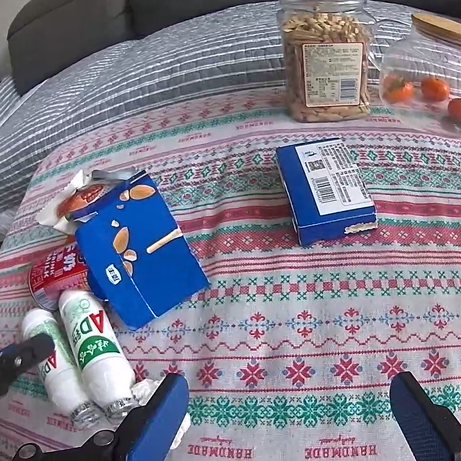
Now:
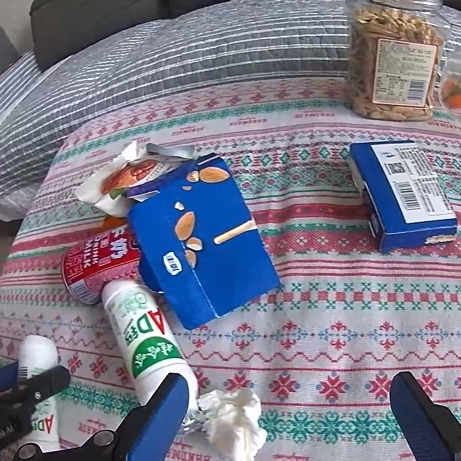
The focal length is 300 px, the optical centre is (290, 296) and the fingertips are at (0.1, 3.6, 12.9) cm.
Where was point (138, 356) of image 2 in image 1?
[81, 354]
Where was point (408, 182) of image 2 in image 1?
[326, 177]
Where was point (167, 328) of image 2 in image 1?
[107, 328]
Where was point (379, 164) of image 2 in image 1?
[300, 164]
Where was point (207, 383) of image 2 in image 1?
[146, 374]
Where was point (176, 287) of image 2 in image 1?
[118, 294]
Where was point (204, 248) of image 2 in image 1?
[139, 258]
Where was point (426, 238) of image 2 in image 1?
[344, 228]
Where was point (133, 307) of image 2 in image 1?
[78, 312]
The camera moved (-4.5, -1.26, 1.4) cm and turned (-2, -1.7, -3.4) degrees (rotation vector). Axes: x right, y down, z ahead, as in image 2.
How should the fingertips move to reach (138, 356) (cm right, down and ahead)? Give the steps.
Same point in image 1: (81, 354)
Lens distortion: too large to triangulate
Depth by eye ≈ 15.2 cm
Right of the camera ≈ -8.6 cm
Down from the camera ≈ 3.4 cm
From the fingertips = (right, down, depth) - fingertips = (-8.6, 3.4, 15.2) - (0.1, 3.6, 12.9) = (-8.7, -0.2, 2.3) cm
Between the fingers? no
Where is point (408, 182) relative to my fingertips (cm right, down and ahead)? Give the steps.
Same point in image 1: (326, 177)
Lens distortion: too large to triangulate
Depth by eye ≈ 18.7 cm
Right of the camera ≈ 8.3 cm
Down from the camera ≈ -8.0 cm
From the fingertips = (right, down, depth) - fingertips = (8.3, -8.0, 18.7) - (0.1, 3.6, 12.9) = (8.2, -11.6, 5.8) cm
Between the fingers? no
